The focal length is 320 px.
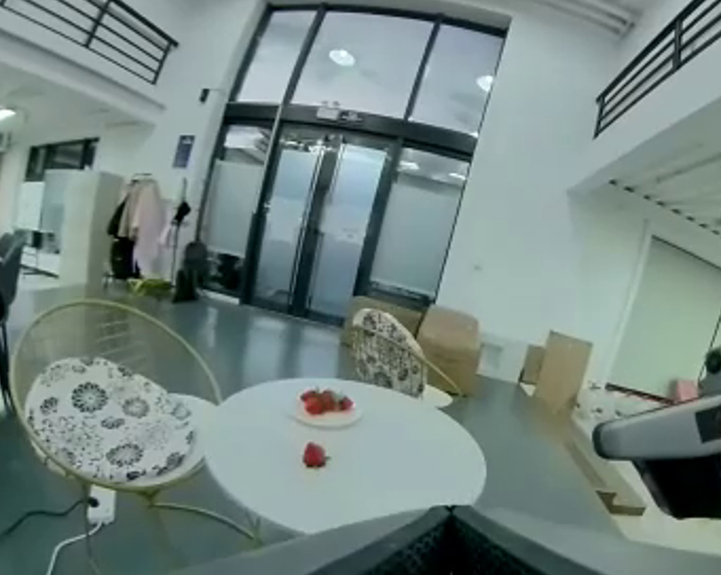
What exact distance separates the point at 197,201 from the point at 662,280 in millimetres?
5872

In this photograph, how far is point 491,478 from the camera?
1353mm

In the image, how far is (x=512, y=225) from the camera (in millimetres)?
3223

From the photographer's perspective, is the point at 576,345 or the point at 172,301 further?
the point at 172,301

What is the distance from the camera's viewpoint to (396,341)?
3.424 ft

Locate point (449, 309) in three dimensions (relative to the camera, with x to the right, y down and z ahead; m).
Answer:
(0.859, 0.202, 3.065)

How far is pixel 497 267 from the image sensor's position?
3.26 meters

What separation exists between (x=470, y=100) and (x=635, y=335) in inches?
137.55

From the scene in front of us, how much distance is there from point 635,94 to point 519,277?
2230 mm

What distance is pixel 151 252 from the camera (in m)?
3.68

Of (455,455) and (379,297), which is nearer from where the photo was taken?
(455,455)

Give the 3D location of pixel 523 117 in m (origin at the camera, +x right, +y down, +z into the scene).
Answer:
(1.673, -1.981, 3.191)

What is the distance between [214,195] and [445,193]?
114.23 inches

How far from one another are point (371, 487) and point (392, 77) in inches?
172.91

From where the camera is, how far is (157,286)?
3.70 metres

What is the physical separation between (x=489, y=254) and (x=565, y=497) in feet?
8.39

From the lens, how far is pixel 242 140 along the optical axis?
13.701 feet

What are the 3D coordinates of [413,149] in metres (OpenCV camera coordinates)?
(0.551, -1.615, 3.676)

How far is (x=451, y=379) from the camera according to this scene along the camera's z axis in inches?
96.68

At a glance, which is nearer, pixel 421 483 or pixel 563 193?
pixel 421 483

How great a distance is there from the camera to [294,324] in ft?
12.42
